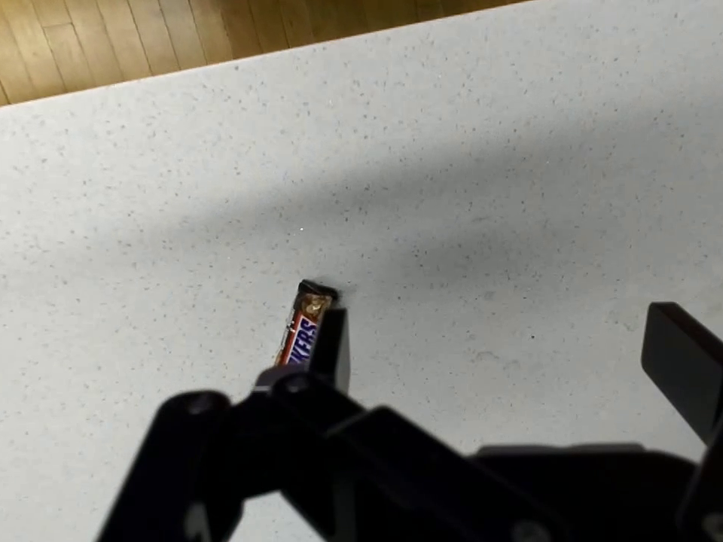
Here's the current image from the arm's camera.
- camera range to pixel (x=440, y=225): 45.8 centimetres.
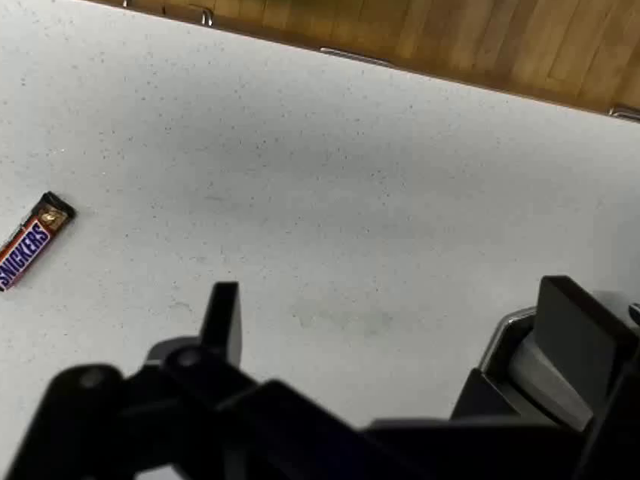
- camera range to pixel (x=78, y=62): 46.8 centimetres.
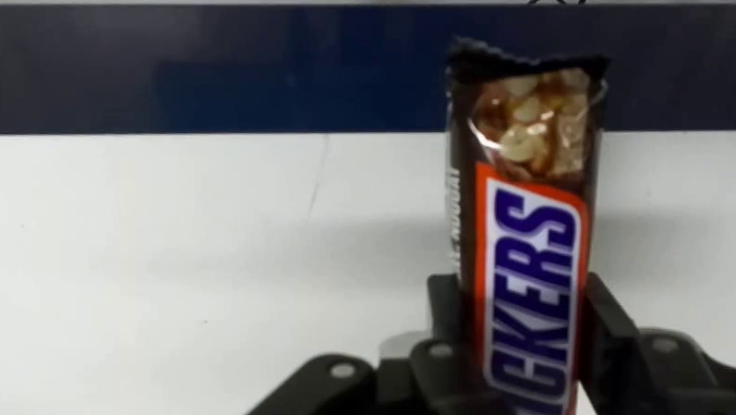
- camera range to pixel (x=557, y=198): 13.3 centimetres.
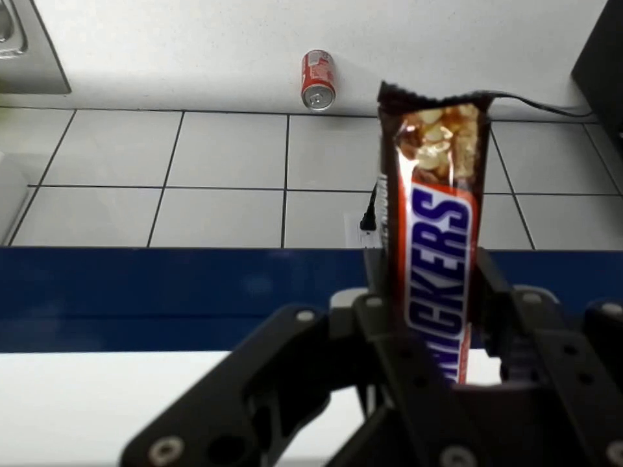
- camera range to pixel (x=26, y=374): 29.3 centimetres.
